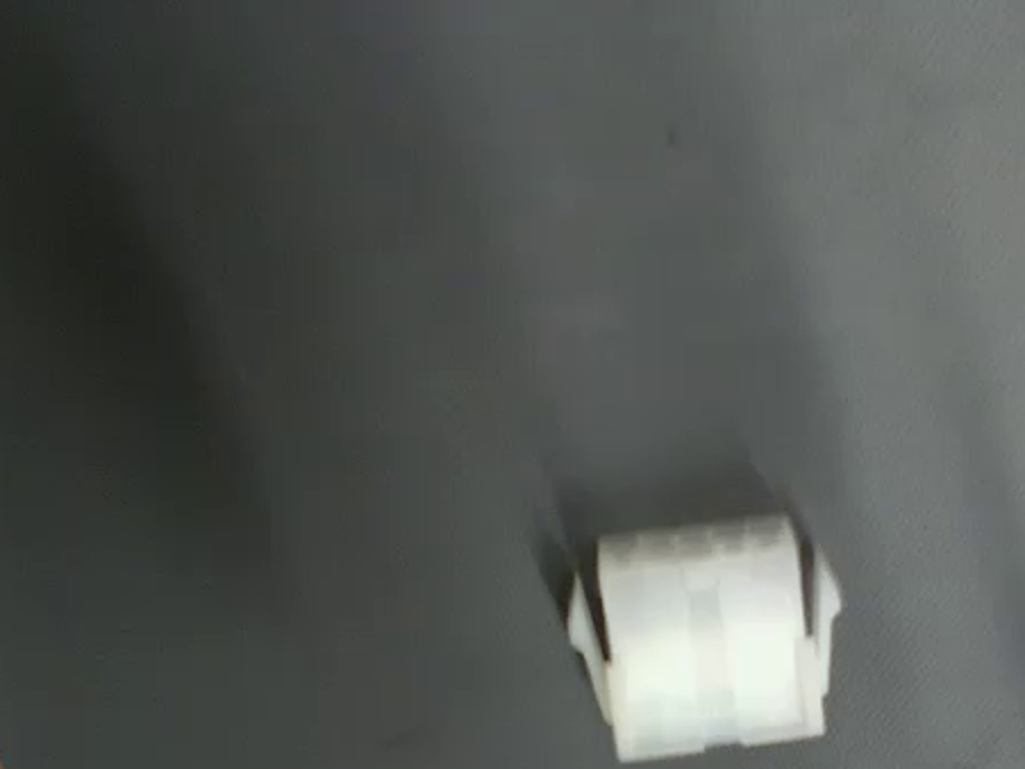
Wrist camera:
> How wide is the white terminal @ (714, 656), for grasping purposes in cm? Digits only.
3.1
